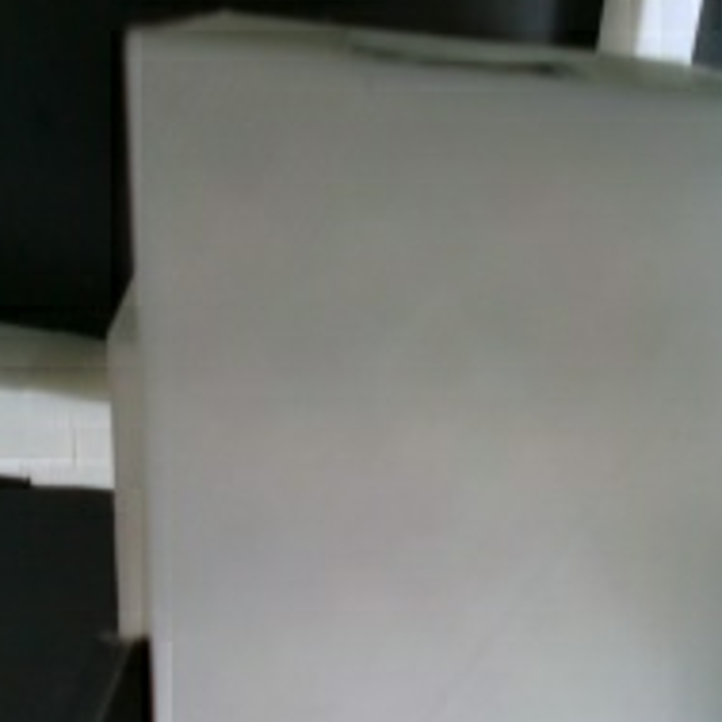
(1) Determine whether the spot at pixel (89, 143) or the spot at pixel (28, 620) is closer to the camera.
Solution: The spot at pixel (89, 143)
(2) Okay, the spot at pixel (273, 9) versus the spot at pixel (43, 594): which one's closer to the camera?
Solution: The spot at pixel (273, 9)
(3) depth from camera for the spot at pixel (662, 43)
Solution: 19.8 centimetres
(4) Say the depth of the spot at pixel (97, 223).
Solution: 23.4 centimetres
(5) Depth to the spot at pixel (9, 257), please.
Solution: 23.5 centimetres
